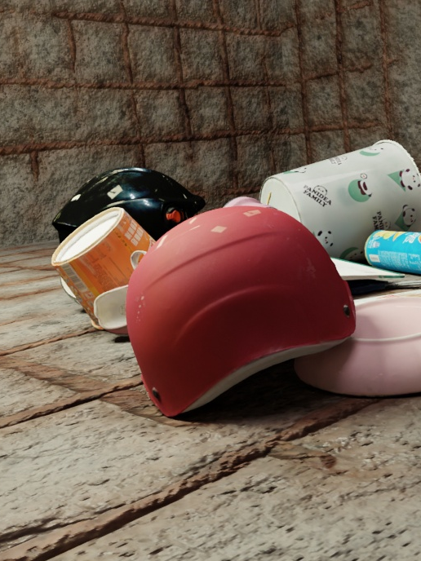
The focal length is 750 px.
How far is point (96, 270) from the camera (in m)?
0.98
